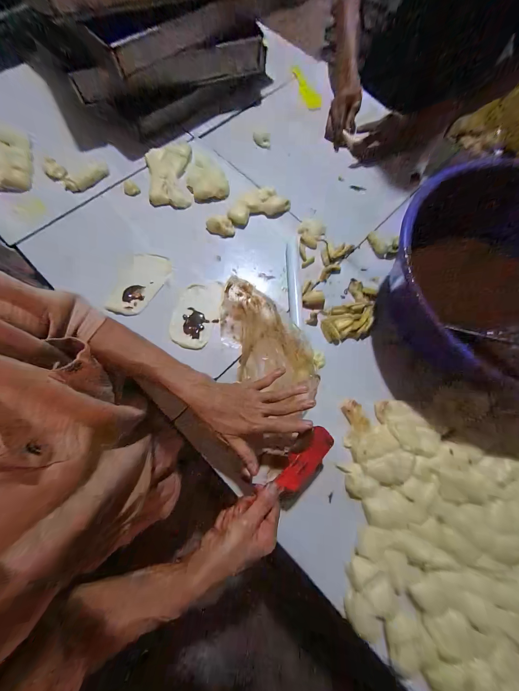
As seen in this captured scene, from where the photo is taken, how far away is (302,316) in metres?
0.487

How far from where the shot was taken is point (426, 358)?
0.468 metres

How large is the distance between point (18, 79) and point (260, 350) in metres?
0.695

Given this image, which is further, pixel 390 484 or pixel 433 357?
pixel 433 357

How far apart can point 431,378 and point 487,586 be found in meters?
0.322

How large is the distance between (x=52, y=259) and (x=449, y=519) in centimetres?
97.8

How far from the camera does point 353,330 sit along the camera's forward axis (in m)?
0.467

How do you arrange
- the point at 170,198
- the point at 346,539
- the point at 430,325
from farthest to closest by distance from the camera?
1. the point at 170,198
2. the point at 430,325
3. the point at 346,539

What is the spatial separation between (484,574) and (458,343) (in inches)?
14.57

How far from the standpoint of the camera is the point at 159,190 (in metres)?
0.539

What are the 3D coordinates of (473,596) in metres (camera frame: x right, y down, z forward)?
(0.327, 0.383, 0.355)

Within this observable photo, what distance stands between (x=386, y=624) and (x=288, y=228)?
724mm

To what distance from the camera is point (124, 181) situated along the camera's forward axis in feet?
1.765

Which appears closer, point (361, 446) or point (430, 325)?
point (361, 446)

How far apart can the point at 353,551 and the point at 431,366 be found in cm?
35.5

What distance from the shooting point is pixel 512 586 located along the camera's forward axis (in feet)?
1.166

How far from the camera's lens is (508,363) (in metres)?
0.401

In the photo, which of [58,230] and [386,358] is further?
[58,230]

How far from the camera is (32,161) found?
51.4 centimetres

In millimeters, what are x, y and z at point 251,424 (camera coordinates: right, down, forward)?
(-12, 112, 332)

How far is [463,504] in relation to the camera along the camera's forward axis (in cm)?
38.0

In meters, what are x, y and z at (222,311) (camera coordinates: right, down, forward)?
(-0.074, -0.067, 0.463)

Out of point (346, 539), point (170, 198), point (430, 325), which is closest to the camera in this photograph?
point (346, 539)
